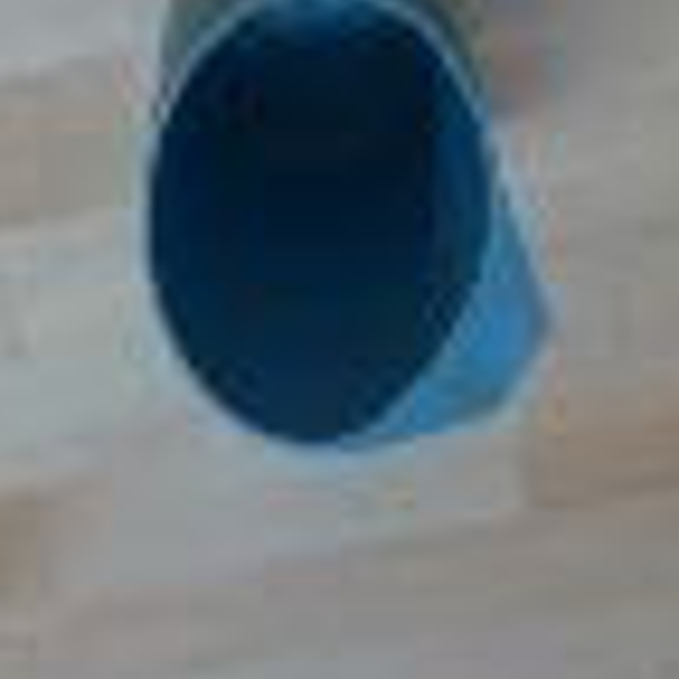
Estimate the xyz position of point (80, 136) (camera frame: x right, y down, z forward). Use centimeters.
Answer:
(-8.0, -4.7, 35.3)

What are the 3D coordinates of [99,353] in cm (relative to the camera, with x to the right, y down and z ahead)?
(-7.9, 0.4, 37.9)

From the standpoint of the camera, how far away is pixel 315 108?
0.355m

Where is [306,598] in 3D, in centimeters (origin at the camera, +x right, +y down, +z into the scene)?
(-1.2, 6.9, 41.4)

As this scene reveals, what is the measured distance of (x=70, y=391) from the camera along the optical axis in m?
0.384

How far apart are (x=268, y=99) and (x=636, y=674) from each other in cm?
20.8

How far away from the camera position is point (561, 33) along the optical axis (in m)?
0.350

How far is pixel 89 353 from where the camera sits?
37.9 centimetres

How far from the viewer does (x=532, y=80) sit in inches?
13.96

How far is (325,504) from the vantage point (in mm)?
402

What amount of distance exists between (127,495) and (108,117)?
0.334 ft

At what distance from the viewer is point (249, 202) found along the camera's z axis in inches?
12.93

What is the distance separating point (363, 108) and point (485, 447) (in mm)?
99

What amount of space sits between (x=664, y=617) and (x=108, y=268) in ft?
0.707

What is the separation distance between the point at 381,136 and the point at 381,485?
0.316 ft

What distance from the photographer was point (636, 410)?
1.297ft

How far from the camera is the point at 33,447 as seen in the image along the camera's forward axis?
390 mm

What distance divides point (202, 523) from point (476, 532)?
0.094 metres
